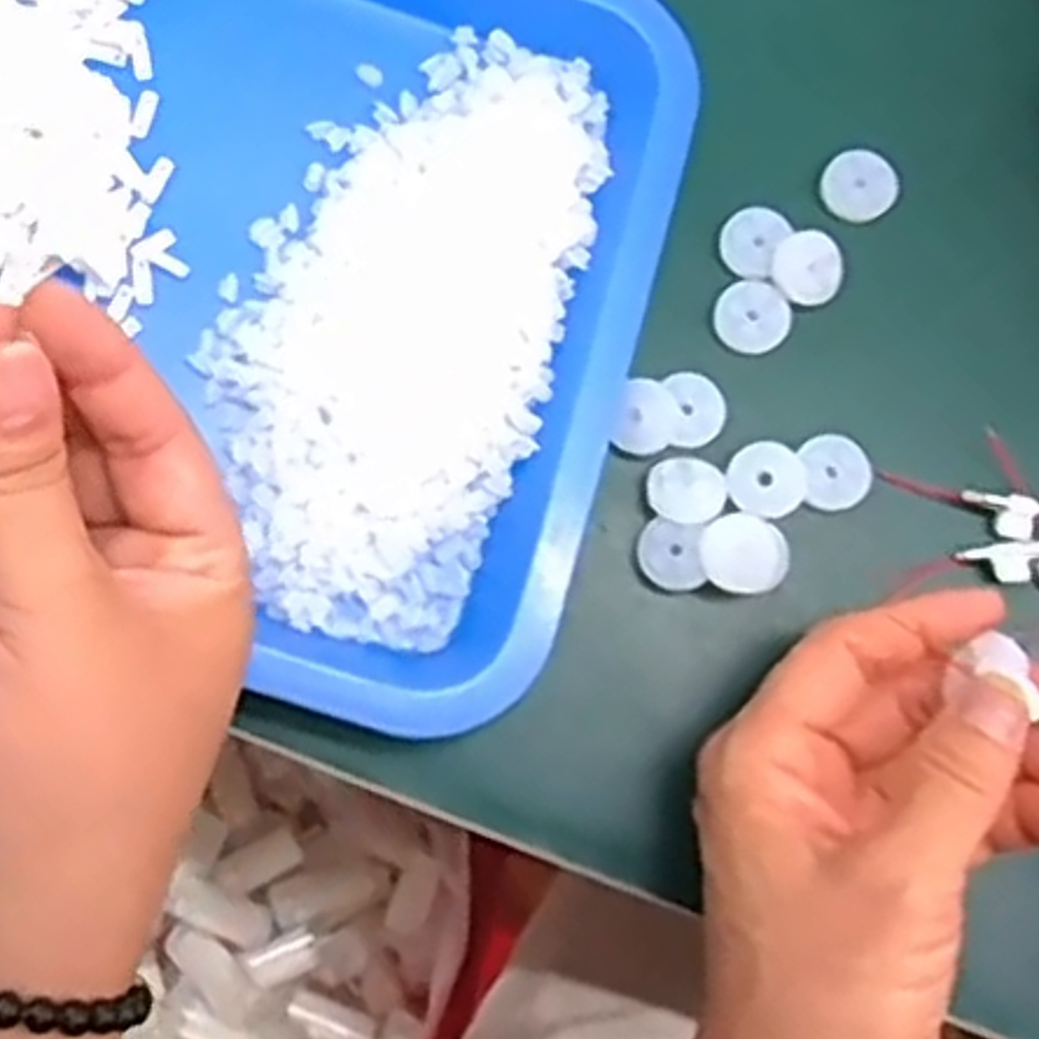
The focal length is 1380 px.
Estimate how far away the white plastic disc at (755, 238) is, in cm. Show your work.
Endpoints: (768, 208), (734, 275)
Actual size: about 2.2 cm
Size in pixels = sqrt((768 - 734)^2 + (275 - 208)^2) = 75 px
Distance from the camera = focal length * actual size / size in pixels = 1380 * 2.2 / 75 = 40.5 cm
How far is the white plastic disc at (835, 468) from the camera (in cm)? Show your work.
Endpoints: (835, 433), (835, 512)
Actual size: about 2.2 cm
Size in pixels = 512 - 433 = 79 px
Distance from the camera = focal length * actual size / size in pixels = 1380 * 2.2 / 79 = 38.4 cm
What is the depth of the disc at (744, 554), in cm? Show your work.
Endpoints: (699, 554), (790, 554)
Actual size: about 2.5 cm
Size in pixels = 790 - 699 = 91 px
Distance from the camera = focal length * actual size / size in pixels = 1380 * 2.5 / 91 = 37.9 cm
